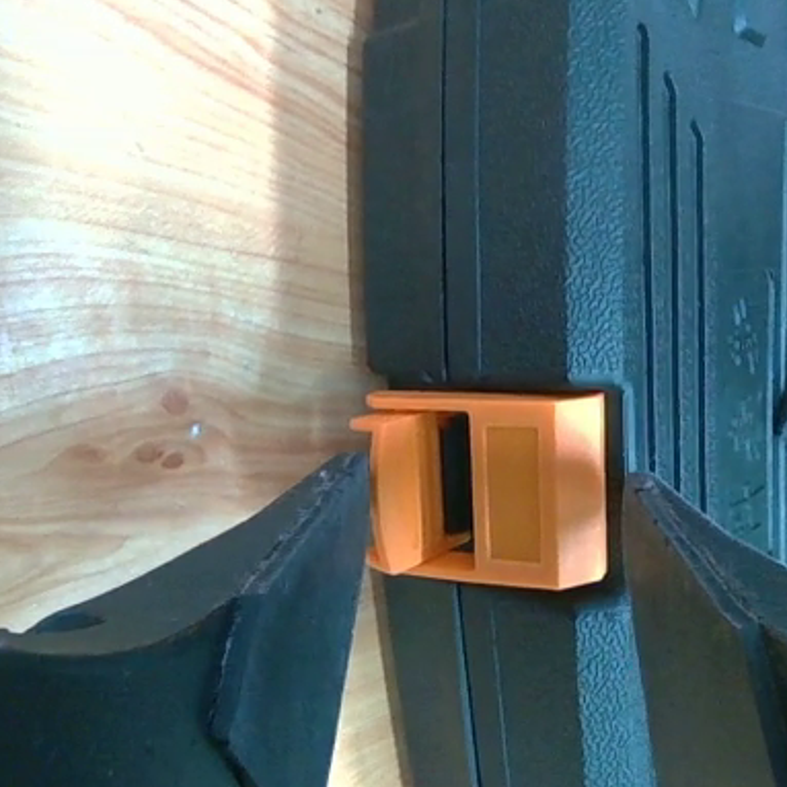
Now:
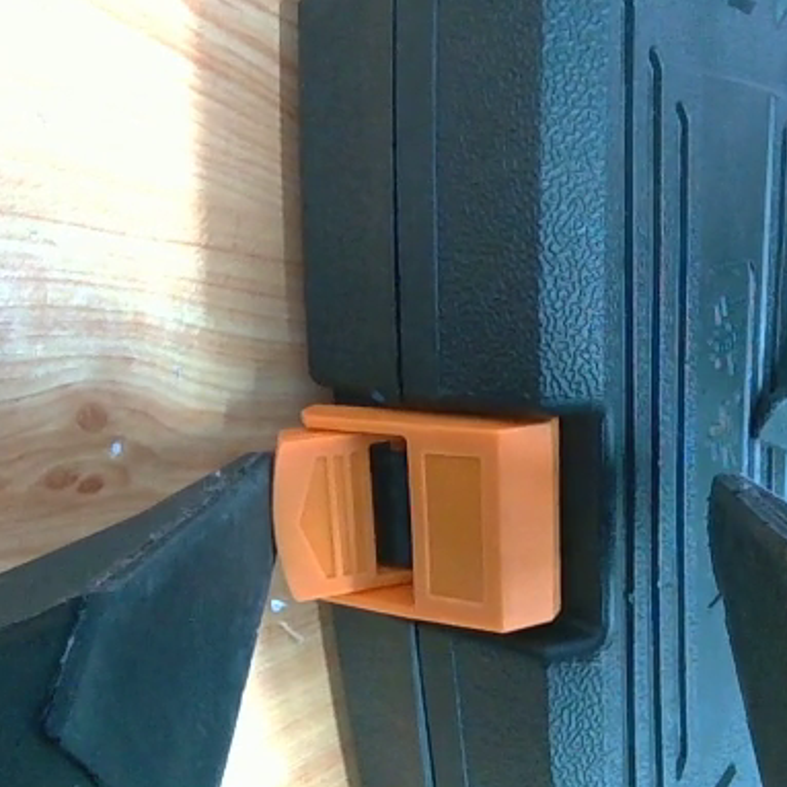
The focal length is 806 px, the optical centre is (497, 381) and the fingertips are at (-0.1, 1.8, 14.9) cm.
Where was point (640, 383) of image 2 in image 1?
[659, 367]
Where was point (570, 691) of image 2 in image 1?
[596, 643]
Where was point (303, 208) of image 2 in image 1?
[362, 220]
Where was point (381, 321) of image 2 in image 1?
[430, 311]
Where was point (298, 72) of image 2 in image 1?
[355, 107]
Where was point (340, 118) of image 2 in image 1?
[397, 140]
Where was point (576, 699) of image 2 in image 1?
[602, 651]
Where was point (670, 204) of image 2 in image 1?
[687, 209]
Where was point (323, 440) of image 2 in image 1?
[398, 421]
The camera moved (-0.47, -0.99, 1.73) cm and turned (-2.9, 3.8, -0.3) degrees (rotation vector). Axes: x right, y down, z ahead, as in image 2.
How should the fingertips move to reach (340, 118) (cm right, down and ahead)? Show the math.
Same point in image 1: (397, 140)
Lens distortion: too large to triangulate
Estimated depth ≈ 14.4 cm
Right of the camera = (x - centre x) * depth / focal length = (340 - 497) * 14.4 / 806 = -2.8 cm
Down from the camera = (y - centre y) * depth / focal length = (118 - 381) * 14.4 / 806 = -4.7 cm
Offset = (right, down, depth) - fingertips = (-2.8, -4.7, 14.4) - (-0.1, 1.8, 14.9) = (-2.7, -6.5, -0.5) cm
Would the fingertips close on that exact spot? no
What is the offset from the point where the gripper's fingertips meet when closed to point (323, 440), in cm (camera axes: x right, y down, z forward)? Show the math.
Same point in image 1: (398, 421)
Lens distortion: small
Corrected for the turn = (398, 421) rotated by (2.9, -3.8, 0.3) degrees = (343, 380)
Shift in y = 380 - 440 = -60 px
Pixels from centre = 380 - 381 = -1 px
Depth = (focal length * move down - pixels from centre * move ahead) / shift = (806 * (-0.99) - (-1) * 1.73) / (-60) = (-797.94 - (-1.73)) / (-60) = -796.21 / (-60) = 13.3 cm
Right of the camera = (x - centre x) * depth / focal length = (323 - 497) * 13.3 / 806 = -2.9 cm
Down from the camera = (y - centre y) * depth / focal length = (440 - 381) * 13.3 / 806 = 1.0 cm
Offset = (right, down, depth) - fingertips = (-2.9, 1.0, 13.3) - (-0.1, 1.8, 14.9) = (-2.8, -0.8, -1.6) cm
Would the fingertips close on that exact spot? maybe
